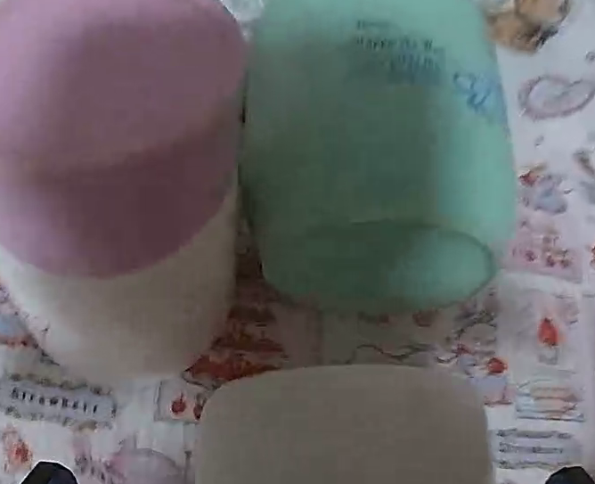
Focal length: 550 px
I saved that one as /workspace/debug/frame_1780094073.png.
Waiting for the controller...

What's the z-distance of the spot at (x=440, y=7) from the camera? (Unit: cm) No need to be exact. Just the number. 15
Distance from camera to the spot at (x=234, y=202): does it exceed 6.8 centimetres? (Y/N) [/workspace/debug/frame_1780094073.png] Y
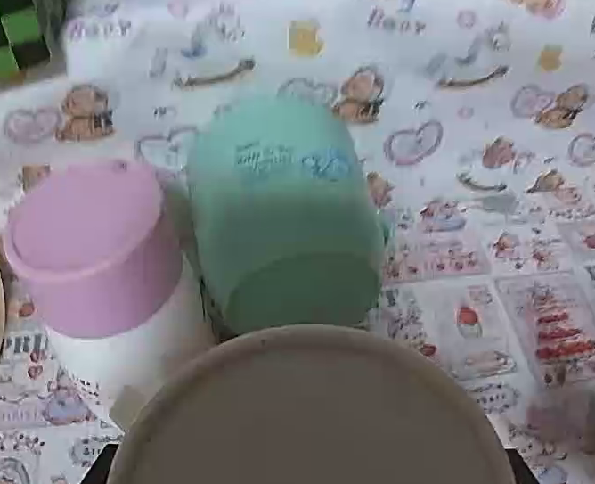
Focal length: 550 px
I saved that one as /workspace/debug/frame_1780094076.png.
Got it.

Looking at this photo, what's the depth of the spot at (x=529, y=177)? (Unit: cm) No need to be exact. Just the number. 34
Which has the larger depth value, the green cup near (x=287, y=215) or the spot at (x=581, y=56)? spot at (x=581, y=56)
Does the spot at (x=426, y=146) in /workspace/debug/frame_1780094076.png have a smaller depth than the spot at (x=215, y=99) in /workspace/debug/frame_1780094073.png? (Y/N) N
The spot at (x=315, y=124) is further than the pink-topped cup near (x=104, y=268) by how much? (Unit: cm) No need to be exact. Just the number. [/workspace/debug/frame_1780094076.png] 8
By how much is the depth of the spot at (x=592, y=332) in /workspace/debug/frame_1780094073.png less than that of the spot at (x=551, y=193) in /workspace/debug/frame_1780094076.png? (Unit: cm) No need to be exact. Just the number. 13
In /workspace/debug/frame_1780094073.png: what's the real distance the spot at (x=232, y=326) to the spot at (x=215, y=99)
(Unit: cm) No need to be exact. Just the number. 11
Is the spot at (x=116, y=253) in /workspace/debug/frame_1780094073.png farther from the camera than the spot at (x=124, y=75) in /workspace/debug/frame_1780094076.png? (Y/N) N
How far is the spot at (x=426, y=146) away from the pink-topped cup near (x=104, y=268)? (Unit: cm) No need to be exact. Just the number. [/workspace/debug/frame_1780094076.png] 20
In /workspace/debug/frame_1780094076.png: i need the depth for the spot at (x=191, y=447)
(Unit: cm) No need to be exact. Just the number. 9
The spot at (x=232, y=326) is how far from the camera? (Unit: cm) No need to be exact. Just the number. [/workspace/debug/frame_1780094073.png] 19
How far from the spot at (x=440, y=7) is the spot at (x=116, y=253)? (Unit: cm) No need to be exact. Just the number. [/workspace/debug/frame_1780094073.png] 12
